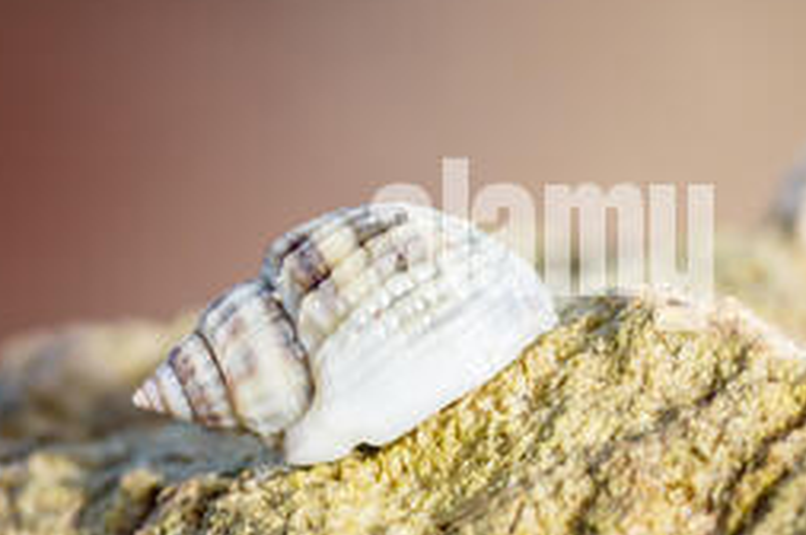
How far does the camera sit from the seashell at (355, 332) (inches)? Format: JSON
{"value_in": 2.5}

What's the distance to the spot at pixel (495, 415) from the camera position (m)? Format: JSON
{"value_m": 0.065}

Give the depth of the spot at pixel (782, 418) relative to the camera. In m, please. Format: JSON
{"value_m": 0.060}

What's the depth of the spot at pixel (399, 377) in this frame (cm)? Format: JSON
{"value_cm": 6.3}

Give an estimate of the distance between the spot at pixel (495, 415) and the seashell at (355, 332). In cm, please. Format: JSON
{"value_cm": 0.8}

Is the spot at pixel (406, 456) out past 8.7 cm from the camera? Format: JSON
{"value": false}

